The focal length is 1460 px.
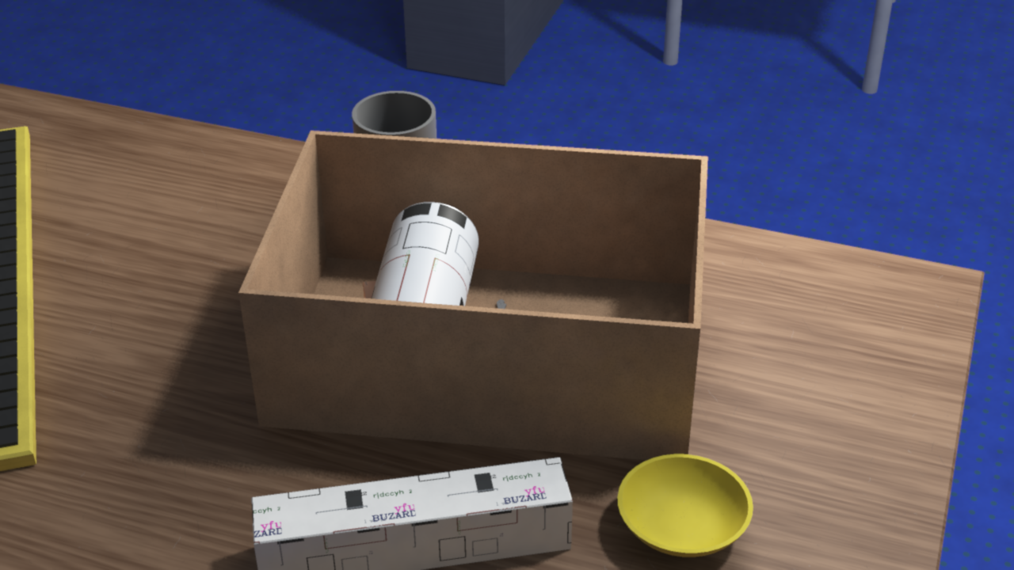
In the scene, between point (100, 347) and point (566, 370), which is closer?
point (566, 370)

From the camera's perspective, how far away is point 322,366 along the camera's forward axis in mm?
982

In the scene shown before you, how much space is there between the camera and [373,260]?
3.843 feet

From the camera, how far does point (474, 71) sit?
2753 mm

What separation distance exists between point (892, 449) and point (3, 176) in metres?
0.766

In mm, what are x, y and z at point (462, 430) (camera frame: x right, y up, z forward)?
(-31, -100, 1002)

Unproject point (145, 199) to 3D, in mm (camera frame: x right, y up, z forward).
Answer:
(-310, 73, 1247)

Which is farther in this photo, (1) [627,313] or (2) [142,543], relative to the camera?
(1) [627,313]

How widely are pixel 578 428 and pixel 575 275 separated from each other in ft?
0.649

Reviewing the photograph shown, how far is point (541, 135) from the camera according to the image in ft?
8.576

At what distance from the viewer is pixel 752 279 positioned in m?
1.154

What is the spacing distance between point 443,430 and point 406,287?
101 mm

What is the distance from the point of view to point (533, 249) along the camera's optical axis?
3.753 feet

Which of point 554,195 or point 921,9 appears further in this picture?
point 921,9

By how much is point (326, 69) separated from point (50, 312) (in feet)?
5.695

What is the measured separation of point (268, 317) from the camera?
3.153 feet

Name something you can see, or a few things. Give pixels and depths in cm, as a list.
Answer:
- bowl (684,504): 95.8 cm

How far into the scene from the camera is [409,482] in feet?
3.015
